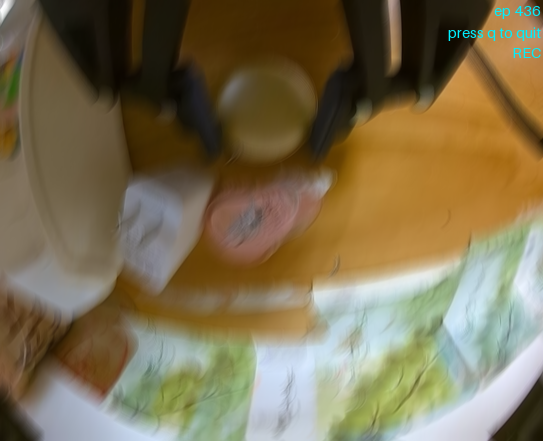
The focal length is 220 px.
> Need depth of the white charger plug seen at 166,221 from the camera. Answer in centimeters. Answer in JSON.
{"result_cm": 8.7}
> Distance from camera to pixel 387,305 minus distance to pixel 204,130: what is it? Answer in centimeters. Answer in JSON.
{"result_cm": 7.7}
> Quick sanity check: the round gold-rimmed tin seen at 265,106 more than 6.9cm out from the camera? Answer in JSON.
{"result": true}
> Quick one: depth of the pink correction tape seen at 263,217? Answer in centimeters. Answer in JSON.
{"result_cm": 12.4}
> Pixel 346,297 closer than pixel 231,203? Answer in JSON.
{"result": false}
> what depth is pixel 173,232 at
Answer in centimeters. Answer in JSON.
{"result_cm": 8.9}
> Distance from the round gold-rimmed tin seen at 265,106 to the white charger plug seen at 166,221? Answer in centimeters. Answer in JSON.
{"result_cm": 7.2}
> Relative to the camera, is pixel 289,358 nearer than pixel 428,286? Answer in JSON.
{"result": false}
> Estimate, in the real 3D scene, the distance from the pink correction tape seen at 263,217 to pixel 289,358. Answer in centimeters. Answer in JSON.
{"result_cm": 16.0}
